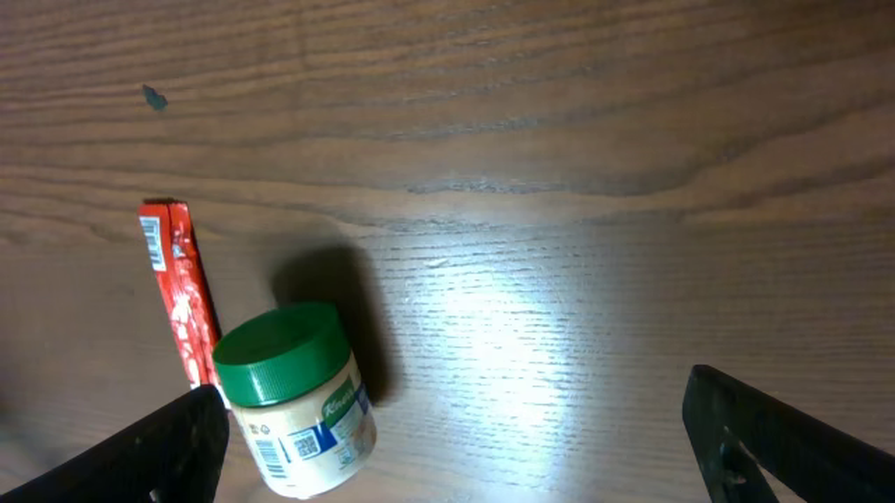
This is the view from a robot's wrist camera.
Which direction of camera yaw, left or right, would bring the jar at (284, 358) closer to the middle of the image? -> left
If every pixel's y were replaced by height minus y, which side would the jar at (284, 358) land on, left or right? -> left
